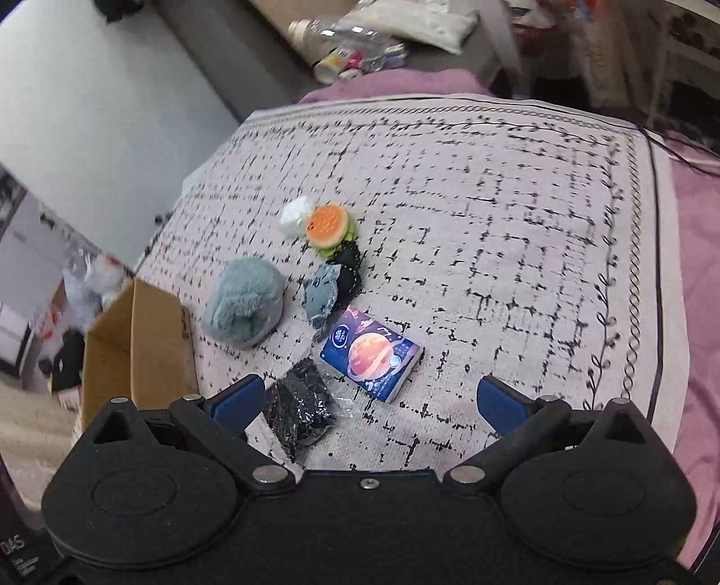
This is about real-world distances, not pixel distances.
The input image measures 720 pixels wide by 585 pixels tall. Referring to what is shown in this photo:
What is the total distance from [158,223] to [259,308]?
1.344 meters

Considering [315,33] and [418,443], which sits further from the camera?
[315,33]

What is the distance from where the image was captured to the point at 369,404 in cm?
26.2

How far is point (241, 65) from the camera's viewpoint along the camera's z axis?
1.082 m

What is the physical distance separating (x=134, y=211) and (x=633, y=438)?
163.3 cm

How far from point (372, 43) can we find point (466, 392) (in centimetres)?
70.0

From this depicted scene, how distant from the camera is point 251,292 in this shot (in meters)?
0.295

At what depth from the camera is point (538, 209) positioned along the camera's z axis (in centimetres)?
28.5

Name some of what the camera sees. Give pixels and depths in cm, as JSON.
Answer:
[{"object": "small blue round plush", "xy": [245, 301], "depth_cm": 29.1}, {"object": "burger toy", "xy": [328, 224], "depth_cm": 33.9}, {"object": "white ball", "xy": [295, 216], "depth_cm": 36.8}, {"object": "open empty cardboard box", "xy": [134, 346], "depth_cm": 28.0}]

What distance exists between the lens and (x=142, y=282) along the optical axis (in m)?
0.340

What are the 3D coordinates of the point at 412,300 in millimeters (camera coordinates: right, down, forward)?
(37, 3, 289)

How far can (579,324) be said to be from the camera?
0.764 feet

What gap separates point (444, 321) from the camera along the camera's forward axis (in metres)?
0.273

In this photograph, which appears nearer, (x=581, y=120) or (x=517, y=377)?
(x=517, y=377)

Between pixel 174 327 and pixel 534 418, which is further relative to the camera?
pixel 174 327

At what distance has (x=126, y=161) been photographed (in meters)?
1.075

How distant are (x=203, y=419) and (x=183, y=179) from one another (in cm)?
161.3

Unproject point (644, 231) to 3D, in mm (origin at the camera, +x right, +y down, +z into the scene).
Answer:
(267, -63, 241)
